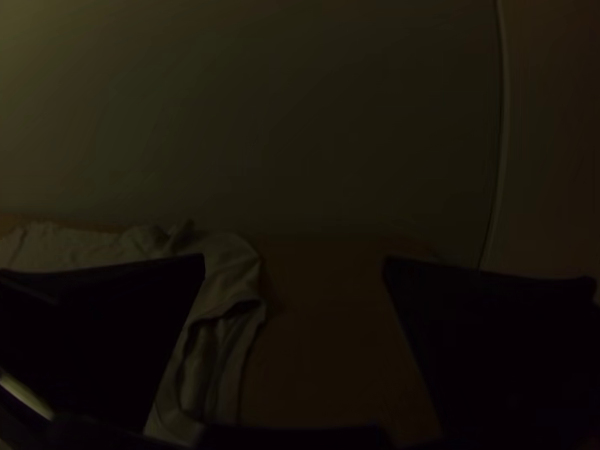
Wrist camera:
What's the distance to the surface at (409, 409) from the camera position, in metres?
around 0.192 metres
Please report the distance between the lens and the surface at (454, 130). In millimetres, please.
around 561 millimetres
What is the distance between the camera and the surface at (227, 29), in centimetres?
around 46.3 centimetres
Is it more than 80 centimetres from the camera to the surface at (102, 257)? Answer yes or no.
no
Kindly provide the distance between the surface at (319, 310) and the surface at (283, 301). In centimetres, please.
around 4.7 centimetres
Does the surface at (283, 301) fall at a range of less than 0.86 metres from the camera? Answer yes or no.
yes
